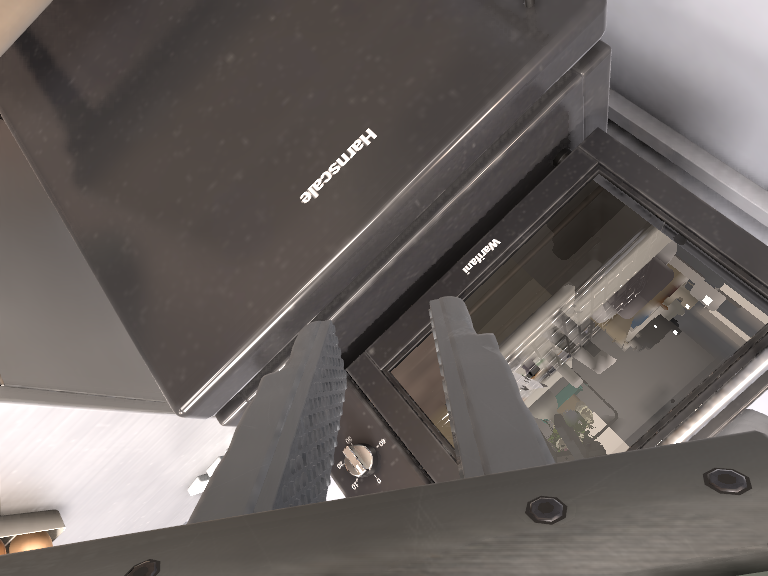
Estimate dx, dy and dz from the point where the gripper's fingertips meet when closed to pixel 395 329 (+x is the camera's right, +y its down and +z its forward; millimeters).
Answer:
(11, 24, 375)

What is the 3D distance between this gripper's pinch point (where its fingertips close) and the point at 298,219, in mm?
325

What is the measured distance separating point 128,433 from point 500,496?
694 mm

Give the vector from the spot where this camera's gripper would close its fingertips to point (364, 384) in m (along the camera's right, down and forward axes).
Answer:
(-0.021, 0.080, 0.371)

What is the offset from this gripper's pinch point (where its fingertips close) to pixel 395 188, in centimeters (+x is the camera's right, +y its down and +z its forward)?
(0.9, -10.3, 27.9)

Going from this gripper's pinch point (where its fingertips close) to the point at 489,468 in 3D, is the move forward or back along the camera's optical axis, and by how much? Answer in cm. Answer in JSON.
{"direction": "back", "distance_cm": 9.5}

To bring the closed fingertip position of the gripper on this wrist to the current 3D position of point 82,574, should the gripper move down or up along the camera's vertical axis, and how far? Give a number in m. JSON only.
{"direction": "down", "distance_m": 0.019}

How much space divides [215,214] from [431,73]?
0.789 feet

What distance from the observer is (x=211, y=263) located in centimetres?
51.0

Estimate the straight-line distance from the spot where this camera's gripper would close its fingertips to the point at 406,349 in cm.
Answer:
37.3

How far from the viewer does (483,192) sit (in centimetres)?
53.9

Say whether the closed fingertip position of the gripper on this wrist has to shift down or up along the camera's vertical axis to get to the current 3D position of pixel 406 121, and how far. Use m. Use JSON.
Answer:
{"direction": "up", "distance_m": 0.165}

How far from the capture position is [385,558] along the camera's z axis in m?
0.06

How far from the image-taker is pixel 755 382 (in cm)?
44.1

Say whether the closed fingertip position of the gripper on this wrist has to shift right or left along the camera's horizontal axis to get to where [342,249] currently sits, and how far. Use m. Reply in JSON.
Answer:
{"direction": "left", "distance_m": 0.037}

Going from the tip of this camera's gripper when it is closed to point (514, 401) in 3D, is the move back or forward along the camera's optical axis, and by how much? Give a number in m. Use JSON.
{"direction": "back", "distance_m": 0.076}

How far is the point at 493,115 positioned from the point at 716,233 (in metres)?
0.22

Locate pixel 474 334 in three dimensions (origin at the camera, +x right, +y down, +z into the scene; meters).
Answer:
(0.024, 0.012, 0.144)

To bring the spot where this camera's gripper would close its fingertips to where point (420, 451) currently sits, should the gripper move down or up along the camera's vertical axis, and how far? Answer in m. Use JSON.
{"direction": "down", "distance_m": 0.137}

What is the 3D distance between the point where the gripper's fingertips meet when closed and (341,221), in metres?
0.30
